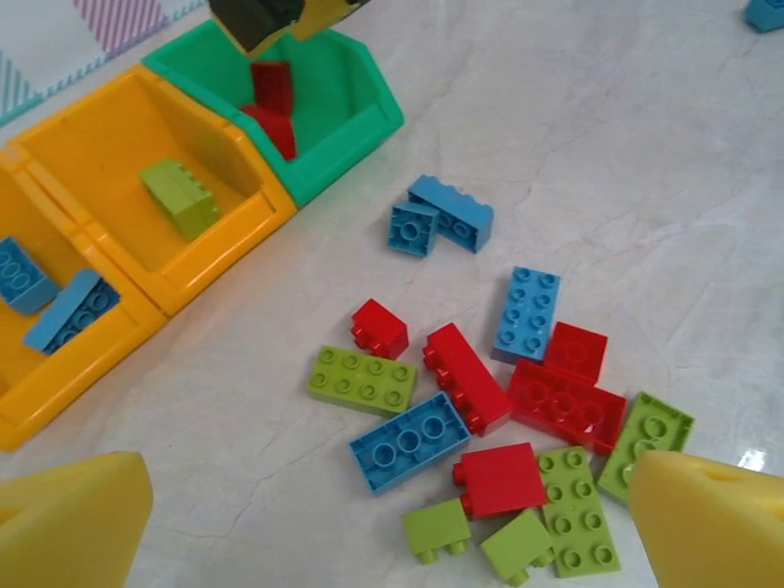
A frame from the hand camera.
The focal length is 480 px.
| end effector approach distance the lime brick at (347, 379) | 0.176 meters |
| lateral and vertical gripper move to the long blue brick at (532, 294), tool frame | 0.096 meters right and 0.065 meters down |
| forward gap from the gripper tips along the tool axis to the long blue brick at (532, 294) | 0.216 meters |
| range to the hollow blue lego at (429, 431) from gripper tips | 0.193 meters |
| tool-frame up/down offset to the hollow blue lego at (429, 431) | 0.121 meters down |
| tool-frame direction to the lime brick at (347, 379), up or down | down |
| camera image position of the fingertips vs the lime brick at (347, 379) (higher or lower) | lower |
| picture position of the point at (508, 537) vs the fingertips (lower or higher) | lower |
